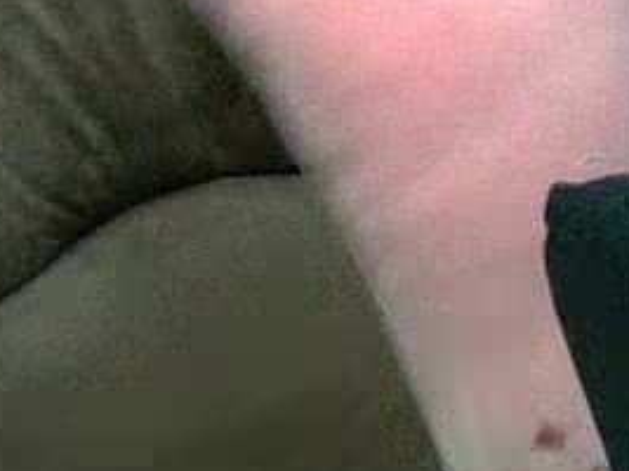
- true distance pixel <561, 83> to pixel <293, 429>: 12.1 in
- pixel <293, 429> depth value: 22.6 in
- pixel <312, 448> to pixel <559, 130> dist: 11.4 in
